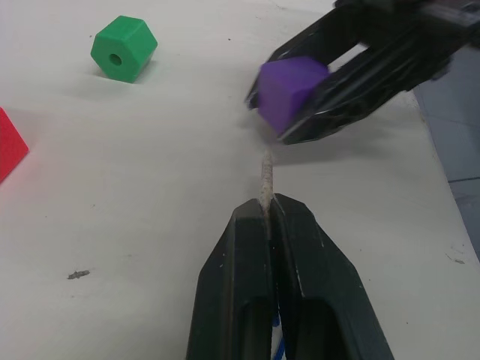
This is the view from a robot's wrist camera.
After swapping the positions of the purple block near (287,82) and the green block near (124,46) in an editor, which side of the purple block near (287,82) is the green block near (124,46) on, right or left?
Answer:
Right.
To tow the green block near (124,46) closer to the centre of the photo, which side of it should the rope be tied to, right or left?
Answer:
Right.
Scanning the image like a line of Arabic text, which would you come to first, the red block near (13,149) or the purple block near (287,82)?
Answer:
The purple block.
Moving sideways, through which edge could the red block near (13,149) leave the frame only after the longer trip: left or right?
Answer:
Right.
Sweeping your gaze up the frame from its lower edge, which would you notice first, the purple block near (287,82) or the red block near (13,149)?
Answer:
The red block.
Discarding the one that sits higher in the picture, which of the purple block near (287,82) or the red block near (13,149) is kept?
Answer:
The red block.
